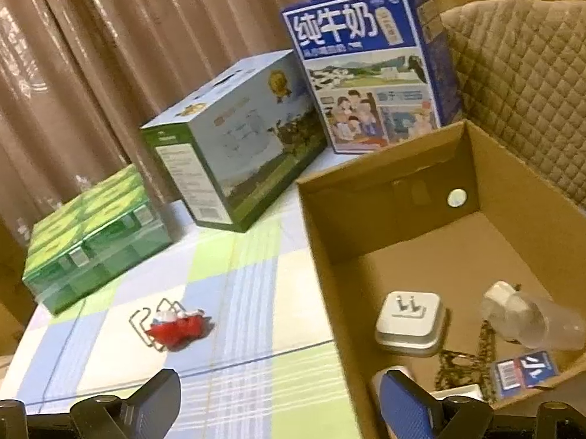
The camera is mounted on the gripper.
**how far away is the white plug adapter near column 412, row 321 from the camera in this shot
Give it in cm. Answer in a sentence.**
I'd estimate 40.5 cm.

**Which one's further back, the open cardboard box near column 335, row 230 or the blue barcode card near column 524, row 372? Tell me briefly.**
The open cardboard box.

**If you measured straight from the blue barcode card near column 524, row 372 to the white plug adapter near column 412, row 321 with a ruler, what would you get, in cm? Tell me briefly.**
Roughly 12.2 cm.

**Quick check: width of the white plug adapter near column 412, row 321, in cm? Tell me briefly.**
Somewhere near 6.6 cm.

